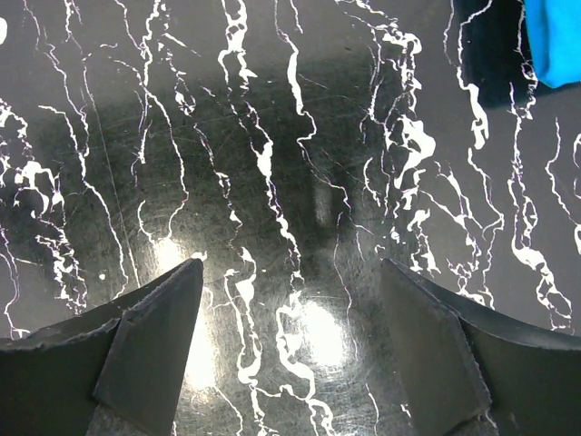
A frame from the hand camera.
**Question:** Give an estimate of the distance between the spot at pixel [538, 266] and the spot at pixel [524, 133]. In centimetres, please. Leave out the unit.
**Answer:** 11.5

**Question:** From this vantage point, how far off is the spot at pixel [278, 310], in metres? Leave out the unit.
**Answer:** 0.305

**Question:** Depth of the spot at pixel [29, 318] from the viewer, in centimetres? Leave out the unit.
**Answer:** 30.1

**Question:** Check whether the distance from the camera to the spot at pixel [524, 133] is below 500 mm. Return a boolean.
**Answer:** True

